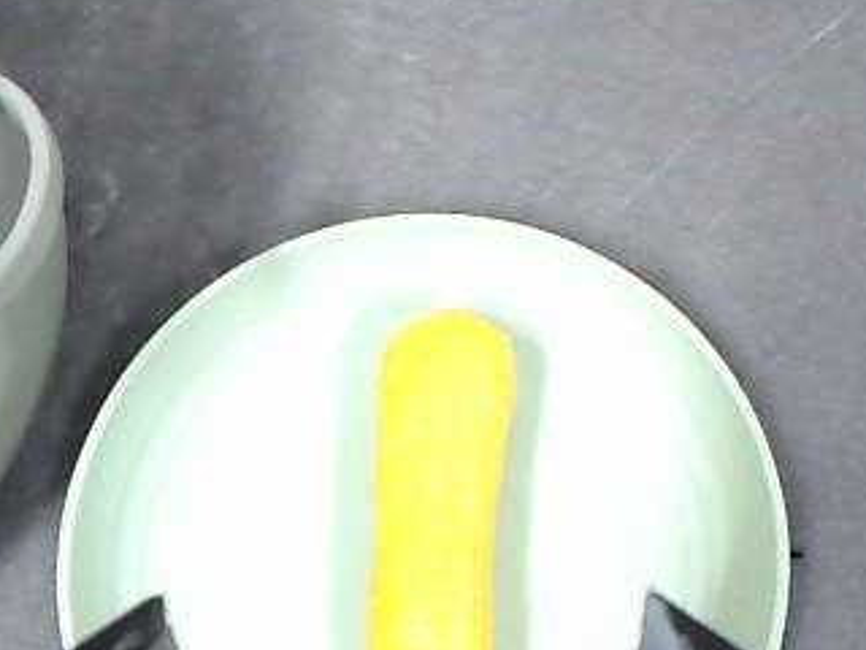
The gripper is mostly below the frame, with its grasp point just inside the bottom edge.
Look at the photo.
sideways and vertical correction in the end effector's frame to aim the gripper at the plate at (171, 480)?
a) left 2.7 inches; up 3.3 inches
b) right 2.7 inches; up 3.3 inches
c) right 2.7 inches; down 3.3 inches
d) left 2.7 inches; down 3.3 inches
d
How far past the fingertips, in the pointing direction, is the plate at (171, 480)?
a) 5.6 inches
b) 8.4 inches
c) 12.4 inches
b
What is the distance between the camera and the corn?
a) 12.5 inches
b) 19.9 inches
a
